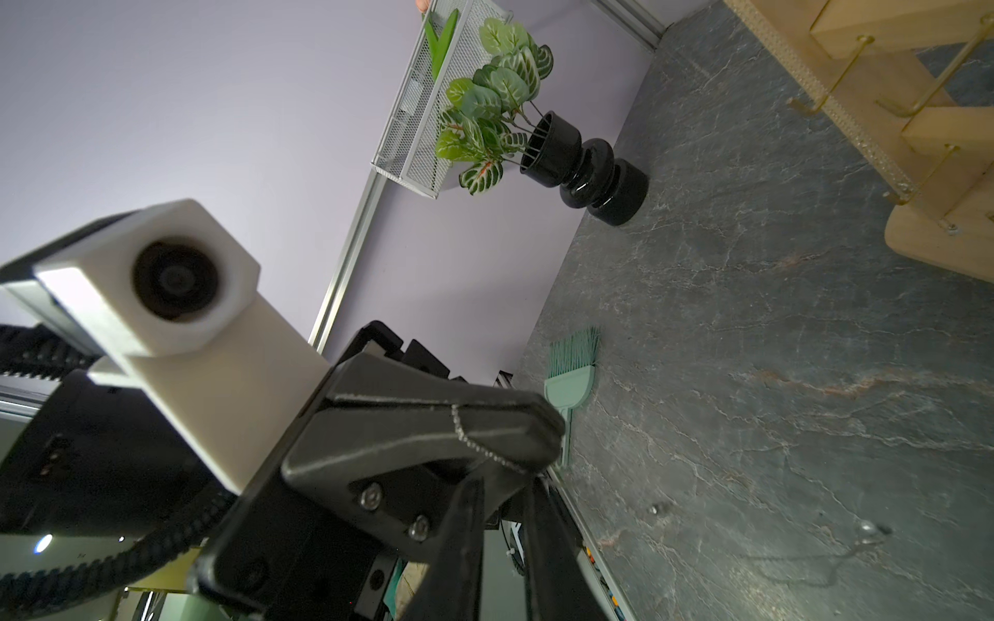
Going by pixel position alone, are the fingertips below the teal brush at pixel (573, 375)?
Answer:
Yes.
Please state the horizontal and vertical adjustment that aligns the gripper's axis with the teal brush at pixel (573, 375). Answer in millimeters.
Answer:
Right 109mm, then down 241mm.
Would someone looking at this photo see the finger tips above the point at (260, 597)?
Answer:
Yes.
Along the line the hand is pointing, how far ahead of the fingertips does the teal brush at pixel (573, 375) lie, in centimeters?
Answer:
Around 36.4cm.
